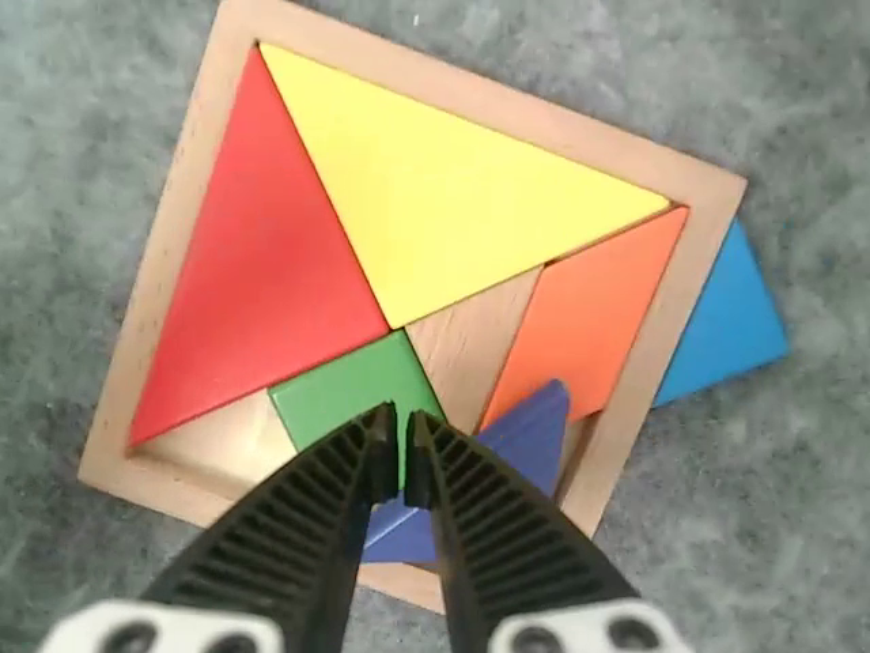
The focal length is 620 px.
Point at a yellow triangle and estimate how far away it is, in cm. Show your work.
Location: (435, 206)
Edges: (389, 321), (466, 120)
Apparent size = √((466 − 389)² + (321 − 120)²) = 215 px
Actual size ≈ 4.8 cm
Depth = focal length × actual size / apparent size = 620 × 4.8 / 215 = 13.8 cm
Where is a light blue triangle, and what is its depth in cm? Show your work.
Location: (721, 328)
Edges: (693, 311), (785, 352)
Apparent size = √((785 − 693)² + (352 − 311)²) = 101 px
Actual size ≈ 2.3 cm
Depth = focal length × actual size / apparent size = 620 × 2.3 / 101 = 14.1 cm
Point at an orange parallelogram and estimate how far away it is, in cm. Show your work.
Location: (598, 319)
Edges: (530, 296), (634, 341)
Apparent size = √((634 − 530)² + (341 − 296)²) = 113 px
Actual size ≈ 2.6 cm
Depth = focal length × actual size / apparent size = 620 × 2.6 / 113 = 14.3 cm
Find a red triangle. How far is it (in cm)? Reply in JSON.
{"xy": [258, 285], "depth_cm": 14.2}
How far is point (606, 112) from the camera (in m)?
0.14
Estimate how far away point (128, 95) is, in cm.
15.0
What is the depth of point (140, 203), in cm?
15.2
